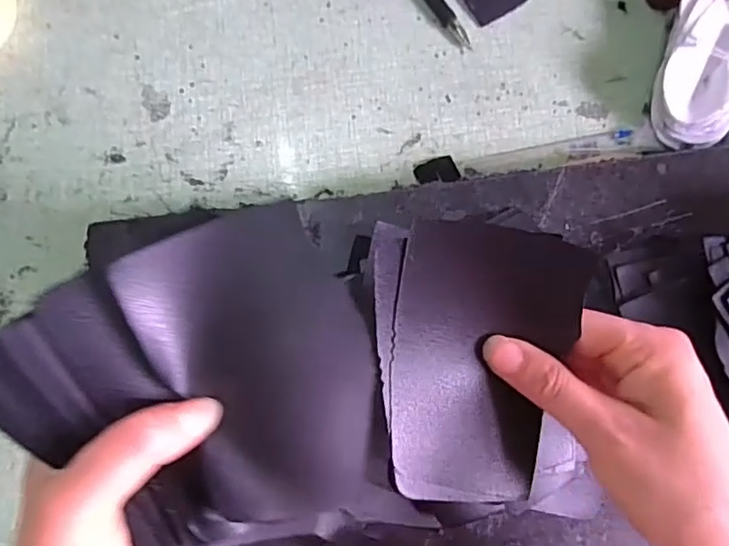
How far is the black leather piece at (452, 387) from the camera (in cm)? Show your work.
Edge pixels: (473, 221), (473, 504)
Real span ≈ 11.1 cm
Span in pixels = 504 - 221 = 283 px
Focal length ≈ 590 px
Distance from the camera = focal length · real span / span in pixels = 590 · 11.1 / 283 = 23.1 cm
